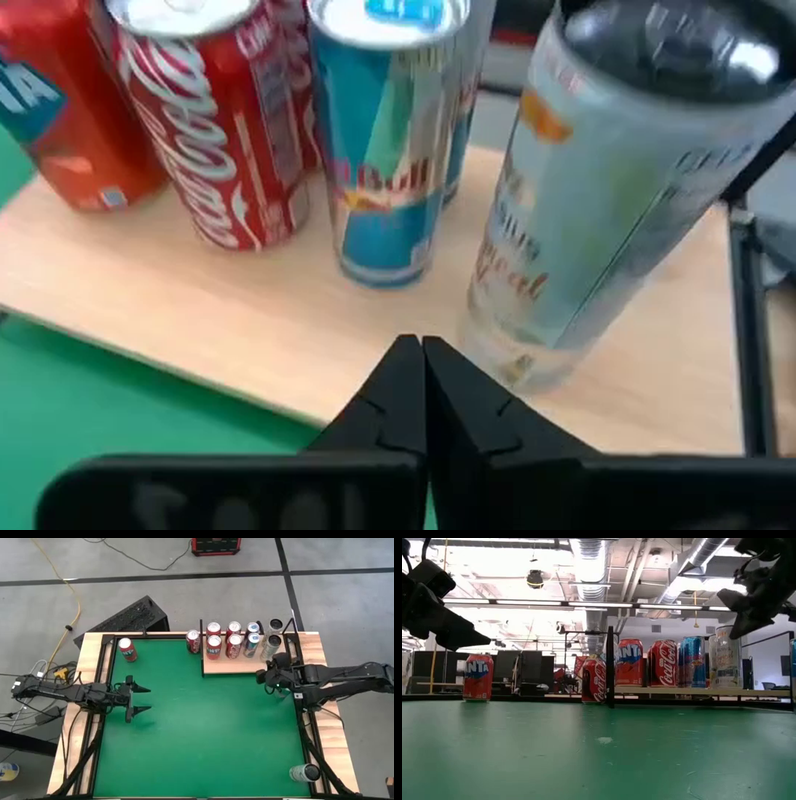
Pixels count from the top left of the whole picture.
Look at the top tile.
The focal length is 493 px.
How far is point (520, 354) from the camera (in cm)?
18.8
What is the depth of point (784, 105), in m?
0.093
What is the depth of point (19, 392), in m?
0.266
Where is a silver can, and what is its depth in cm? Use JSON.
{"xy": [620, 168], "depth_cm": 10.6}
